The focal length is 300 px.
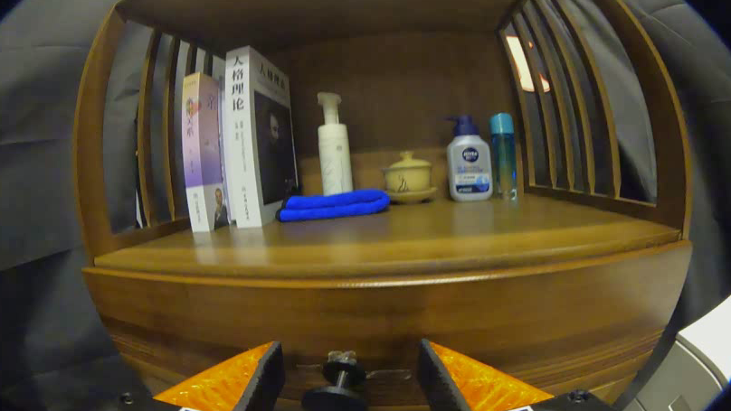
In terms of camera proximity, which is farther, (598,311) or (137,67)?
(137,67)

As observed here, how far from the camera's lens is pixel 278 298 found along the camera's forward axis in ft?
0.512

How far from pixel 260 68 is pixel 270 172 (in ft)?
0.564

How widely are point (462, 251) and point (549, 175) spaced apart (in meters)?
0.312

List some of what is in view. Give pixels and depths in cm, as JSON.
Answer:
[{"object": "countertop", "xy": [404, 241], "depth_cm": 20.8}, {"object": "blue-capped lotion bottle", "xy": [468, 159], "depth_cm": 39.3}, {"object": "folded blue cloth", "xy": [333, 204], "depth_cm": 36.1}, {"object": "small lidded cup", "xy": [408, 177], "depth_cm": 40.8}, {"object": "slim teal bottle", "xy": [503, 155], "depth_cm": 39.8}, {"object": "white pump bottle", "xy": [333, 146], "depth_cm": 40.9}]

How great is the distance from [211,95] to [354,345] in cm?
38.3

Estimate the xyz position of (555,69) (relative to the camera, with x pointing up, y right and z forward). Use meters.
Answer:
(0.218, 0.255, 0.297)

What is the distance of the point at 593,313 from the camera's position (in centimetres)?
13.6

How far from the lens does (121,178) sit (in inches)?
25.30

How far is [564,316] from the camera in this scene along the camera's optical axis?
139mm

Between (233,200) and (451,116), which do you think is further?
(451,116)

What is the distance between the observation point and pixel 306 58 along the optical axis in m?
0.503

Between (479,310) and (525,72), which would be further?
(525,72)

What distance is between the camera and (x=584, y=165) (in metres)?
0.280

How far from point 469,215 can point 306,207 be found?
19.3 cm

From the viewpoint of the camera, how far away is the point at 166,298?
0.167 meters

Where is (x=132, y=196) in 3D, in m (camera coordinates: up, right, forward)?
(0.049, -0.666, 0.662)

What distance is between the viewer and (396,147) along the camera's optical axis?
49.8 cm
